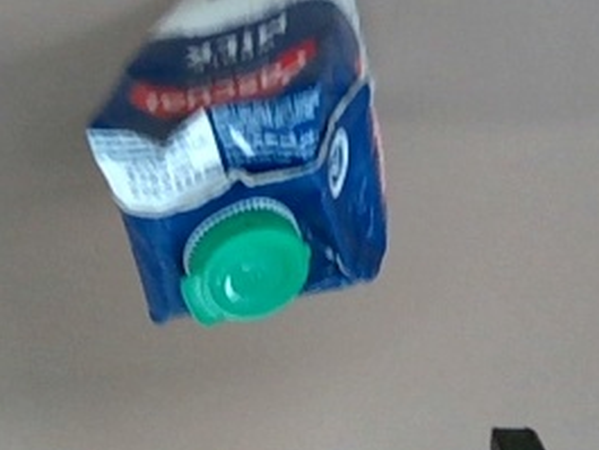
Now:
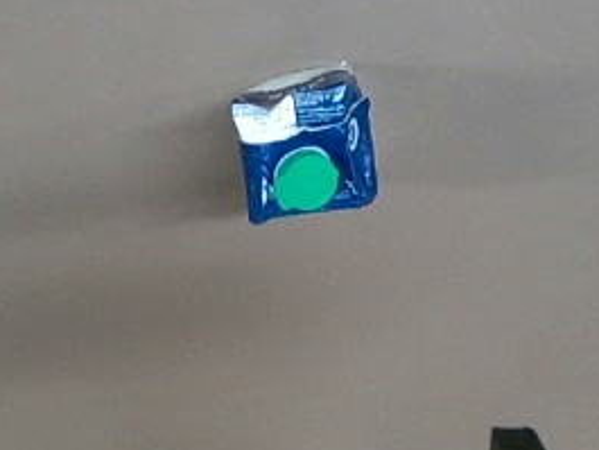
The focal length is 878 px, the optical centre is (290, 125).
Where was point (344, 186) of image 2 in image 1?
[323, 264]
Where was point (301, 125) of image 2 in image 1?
[232, 171]
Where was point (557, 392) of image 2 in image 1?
out of view
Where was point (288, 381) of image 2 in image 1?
[262, 388]
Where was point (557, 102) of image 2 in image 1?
out of view
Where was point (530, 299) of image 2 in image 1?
out of view
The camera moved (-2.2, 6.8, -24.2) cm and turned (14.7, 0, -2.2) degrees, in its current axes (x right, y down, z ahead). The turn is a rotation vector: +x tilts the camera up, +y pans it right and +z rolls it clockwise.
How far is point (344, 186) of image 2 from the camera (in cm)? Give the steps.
Match in image 1: (323, 264)
Lens distortion: small
Without the rotation = (323, 264) rotated by (-14.7, 0, 2.2) degrees = (315, 512)
Shift in y = 512 - 186 = 326 px
Pixels from centre = 512 - 125 = 387 px
Depth = (focal length · move down - pixels from centre · move ahead) / shift = (878 · 6.8 - 387 · (-24.2)) / 326 = (5970.4 - (-9365.4)) / 326 = 15335.8 / 326 = 47.0 cm
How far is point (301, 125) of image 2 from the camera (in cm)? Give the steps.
Match in image 1: (232, 171)
Lens distortion: small
Without the rotation = (232, 171) rotated by (-14.7, 0, 2.2) degrees = (223, 403)
Shift in y = 403 - 125 = 278 px
Pixels from centre = 403 - 125 = 278 px
Depth = (focal length · move down - pixels from centre · move ahead) / shift = (878 · 6.8 - 278 · (-24.2)) / 278 = (5970.4 - (-6727.6)) / 278 = 12698 / 278 = 45.7 cm
